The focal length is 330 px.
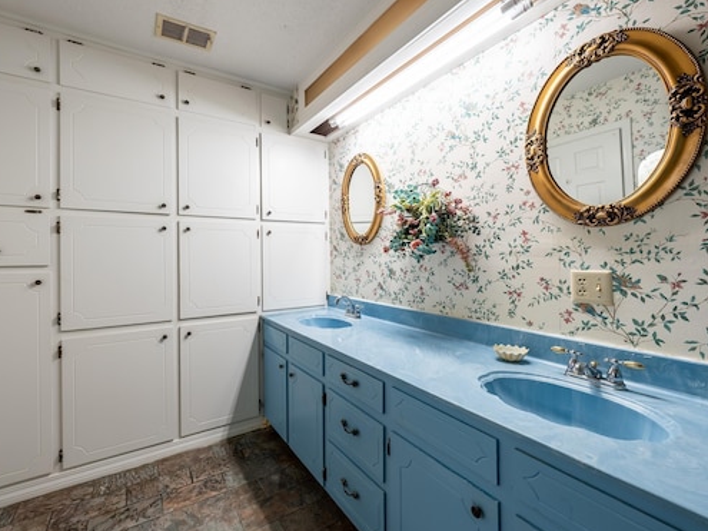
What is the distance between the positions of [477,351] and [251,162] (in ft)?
6.01

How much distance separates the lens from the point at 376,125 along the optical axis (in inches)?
86.0

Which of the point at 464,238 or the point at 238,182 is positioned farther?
the point at 238,182

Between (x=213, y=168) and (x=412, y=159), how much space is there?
4.20 ft

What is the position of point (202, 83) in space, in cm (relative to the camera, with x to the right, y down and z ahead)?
(-101, -120, 203)

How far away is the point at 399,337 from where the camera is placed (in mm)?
1739

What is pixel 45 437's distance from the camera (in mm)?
1587

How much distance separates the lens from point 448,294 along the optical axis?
1.76 metres

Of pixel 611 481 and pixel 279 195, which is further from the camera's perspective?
pixel 279 195

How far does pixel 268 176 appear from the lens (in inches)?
91.2

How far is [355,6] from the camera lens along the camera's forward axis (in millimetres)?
1615

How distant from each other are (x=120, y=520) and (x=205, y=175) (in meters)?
1.90

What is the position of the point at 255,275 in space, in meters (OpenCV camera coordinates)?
(-0.72, 0.07, 2.28)

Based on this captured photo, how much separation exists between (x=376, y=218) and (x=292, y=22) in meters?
1.20

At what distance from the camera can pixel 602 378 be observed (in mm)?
1179

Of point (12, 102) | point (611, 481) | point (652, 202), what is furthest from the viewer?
point (12, 102)

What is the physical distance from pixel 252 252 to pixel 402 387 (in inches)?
59.1

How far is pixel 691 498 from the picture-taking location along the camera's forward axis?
65 cm

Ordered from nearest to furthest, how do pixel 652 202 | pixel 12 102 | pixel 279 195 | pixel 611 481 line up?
pixel 611 481 → pixel 652 202 → pixel 12 102 → pixel 279 195

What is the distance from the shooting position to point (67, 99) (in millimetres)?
1606

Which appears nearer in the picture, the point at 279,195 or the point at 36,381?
the point at 36,381

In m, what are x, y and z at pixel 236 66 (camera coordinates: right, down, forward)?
(-0.78, -1.31, 2.05)

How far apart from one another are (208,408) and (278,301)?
2.76 feet
